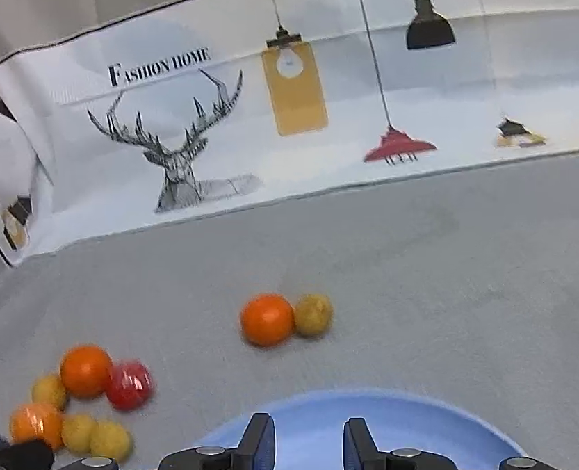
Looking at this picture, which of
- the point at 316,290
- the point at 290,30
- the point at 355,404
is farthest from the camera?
the point at 290,30

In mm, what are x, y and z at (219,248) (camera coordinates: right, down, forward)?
(-63, 12, 473)

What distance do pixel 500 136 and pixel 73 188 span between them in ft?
1.70

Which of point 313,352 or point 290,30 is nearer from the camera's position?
point 313,352

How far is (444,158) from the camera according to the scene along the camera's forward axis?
0.53 metres

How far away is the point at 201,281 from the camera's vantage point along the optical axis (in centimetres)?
43.3

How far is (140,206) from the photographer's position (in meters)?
0.60

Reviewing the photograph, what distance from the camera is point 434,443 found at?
0.23 meters

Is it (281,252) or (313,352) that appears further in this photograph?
(281,252)

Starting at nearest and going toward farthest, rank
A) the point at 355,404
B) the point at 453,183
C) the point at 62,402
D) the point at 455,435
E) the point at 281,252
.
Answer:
the point at 455,435 < the point at 355,404 < the point at 62,402 < the point at 281,252 < the point at 453,183

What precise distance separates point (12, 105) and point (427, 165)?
20.41 inches

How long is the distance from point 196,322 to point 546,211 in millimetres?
303

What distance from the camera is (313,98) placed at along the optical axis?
605mm

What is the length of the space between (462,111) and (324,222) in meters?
0.24

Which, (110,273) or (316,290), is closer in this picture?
(316,290)

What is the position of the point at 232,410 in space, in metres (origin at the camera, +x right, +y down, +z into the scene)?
(-0.035, 0.105, 0.301)

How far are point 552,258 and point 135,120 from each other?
49.2 cm

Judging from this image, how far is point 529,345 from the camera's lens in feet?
0.94

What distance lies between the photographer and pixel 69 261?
0.52 meters

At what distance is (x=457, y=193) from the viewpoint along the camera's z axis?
0.46 meters

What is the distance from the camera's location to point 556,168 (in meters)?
0.47

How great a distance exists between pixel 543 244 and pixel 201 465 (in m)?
0.35

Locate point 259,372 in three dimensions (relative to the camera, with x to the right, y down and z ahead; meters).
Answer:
(-0.020, 0.087, 0.326)
